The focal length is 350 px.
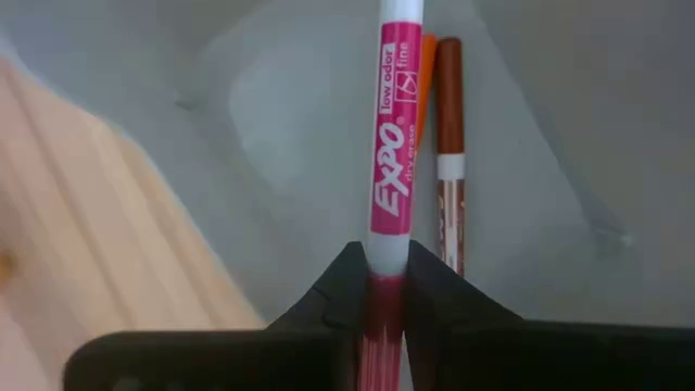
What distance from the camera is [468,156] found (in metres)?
0.153

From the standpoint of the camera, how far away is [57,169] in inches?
6.19

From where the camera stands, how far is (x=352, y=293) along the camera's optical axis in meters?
0.071

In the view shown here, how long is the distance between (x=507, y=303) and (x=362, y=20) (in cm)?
14.0

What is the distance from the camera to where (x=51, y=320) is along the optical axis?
0.166 metres

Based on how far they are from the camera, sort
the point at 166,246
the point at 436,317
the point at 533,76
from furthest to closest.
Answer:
the point at 166,246 → the point at 533,76 → the point at 436,317

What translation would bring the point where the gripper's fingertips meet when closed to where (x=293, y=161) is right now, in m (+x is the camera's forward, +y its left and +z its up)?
(0.044, 0.032, 0.034)

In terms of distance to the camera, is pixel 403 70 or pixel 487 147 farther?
pixel 487 147

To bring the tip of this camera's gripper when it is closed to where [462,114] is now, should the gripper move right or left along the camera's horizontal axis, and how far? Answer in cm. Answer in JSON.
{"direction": "right", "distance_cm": 3.7}

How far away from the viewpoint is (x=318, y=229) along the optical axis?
0.157m

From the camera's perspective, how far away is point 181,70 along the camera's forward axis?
0.498 ft

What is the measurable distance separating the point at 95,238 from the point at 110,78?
7.3 cm

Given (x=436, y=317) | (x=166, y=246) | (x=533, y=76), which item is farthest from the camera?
(x=166, y=246)

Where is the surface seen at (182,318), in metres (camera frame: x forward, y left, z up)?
(0.167, 0.077, -0.058)

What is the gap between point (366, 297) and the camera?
8.2cm

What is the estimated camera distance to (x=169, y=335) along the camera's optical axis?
0.113 ft

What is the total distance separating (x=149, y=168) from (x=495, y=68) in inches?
6.19

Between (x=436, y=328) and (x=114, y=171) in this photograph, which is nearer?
(x=436, y=328)

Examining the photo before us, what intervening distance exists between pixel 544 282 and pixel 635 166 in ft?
0.204

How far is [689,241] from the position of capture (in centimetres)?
11.6

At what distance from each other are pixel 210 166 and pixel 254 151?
0.022 meters

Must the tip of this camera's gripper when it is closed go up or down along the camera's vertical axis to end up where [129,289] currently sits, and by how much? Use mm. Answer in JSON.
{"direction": "down", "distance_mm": 25}

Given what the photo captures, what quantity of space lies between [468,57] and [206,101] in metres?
0.113

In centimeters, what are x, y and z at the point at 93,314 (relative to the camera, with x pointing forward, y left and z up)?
(16.6, 11.9, -5.6)

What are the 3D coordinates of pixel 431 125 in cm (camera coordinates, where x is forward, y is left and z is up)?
(14.7, -3.7, 3.0)

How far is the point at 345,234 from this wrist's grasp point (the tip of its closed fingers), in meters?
0.049

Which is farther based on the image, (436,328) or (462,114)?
(462,114)
